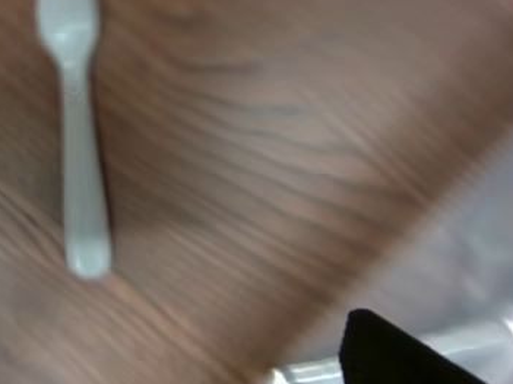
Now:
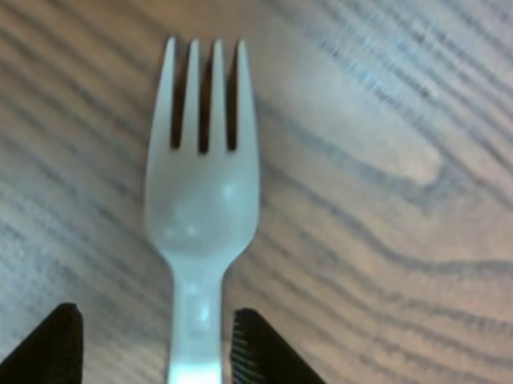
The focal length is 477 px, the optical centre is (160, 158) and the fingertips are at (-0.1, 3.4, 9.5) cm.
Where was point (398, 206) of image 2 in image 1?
[173, 32]
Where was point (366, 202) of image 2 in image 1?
[157, 29]
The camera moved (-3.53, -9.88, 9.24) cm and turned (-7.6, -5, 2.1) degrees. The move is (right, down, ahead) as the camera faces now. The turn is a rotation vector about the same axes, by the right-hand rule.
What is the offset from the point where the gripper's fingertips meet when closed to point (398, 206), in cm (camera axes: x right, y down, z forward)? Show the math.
In image 1: (173, 32)
Lens distortion: small
Without the rotation = (173, 32) rotated by (7.6, 5, -2.1) degrees = (210, -41)
Shift in y = -41 − 206 = -247 px
Pixels from centre = -41 − 158 = -199 px
Depth = (focal length × move down − pixels from centre × move ahead) ÷ shift = (477 × (-9.88) − (-199) × 9.24) ÷ (-247) = (-4712.76 − (-1838.76)) ÷ (-247) = -2874 ÷ (-247) = 11.6 cm
Right of the camera = (x − centre x) × depth ÷ focal length = (398 − 160) × 11.6 ÷ 477 = 5.8 cm
Down from the camera = (y − centre y) × depth ÷ focal length = (206 − 158) × 11.6 ÷ 477 = 1.2 cm
Offset = (right, down, depth) − fingertips = (5.8, 1.2, 11.6) − (-0.1, 3.4, 9.5) = (5.9, -2.2, 2.1) cm
Between the fingers? no
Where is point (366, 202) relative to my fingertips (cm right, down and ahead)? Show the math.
In image 1: (157, 29)
Lens distortion: small
Without the rotation = (157, 29) rotated by (7.6, 5, -2.1) degrees = (193, -43)
Shift in y = -43 − 202 = -245 px
Pixels from centre = -43 − 158 = -201 px
Depth = (focal length × move down − pixels from centre × move ahead) ÷ shift = (477 × (-9.88) − (-201) × 9.24) ÷ (-245) = (-4712.76 − (-1857.24)) ÷ (-245) = -2855.52 ÷ (-245) = 11.7 cm
Right of the camera = (x − centre x) × depth ÷ focal length = (366 − 160) × 11.7 ÷ 477 = 5.1 cm
Down from the camera = (y − centre y) × depth ÷ focal length = (202 − 158) × 11.7 ÷ 477 = 1.1 cm
Offset = (right, down, depth) − fingertips = (5.1, 1.1, 11.7) − (-0.1, 3.4, 9.5) = (5.2, -2.3, 2.2) cm
Between the fingers? no
